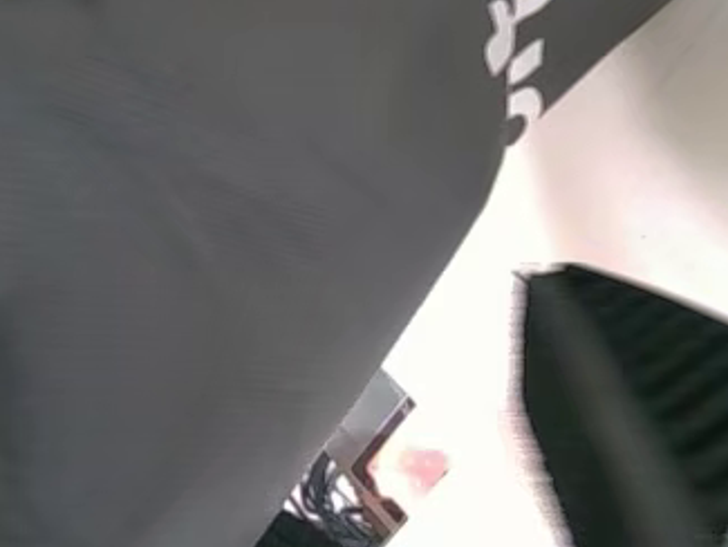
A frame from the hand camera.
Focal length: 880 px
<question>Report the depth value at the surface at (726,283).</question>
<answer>~263 millimetres.</answer>
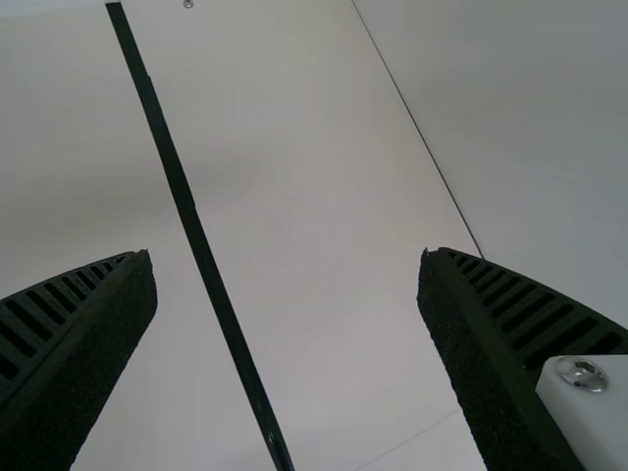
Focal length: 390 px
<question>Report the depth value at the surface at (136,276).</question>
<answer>~104 millimetres.</answer>
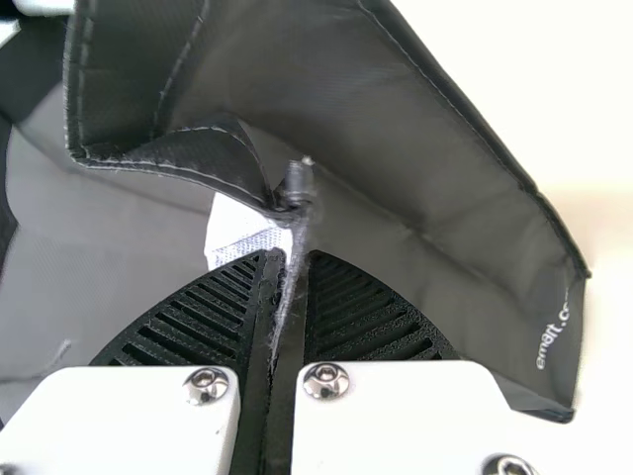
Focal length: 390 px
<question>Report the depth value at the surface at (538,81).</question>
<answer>~397 millimetres.</answer>
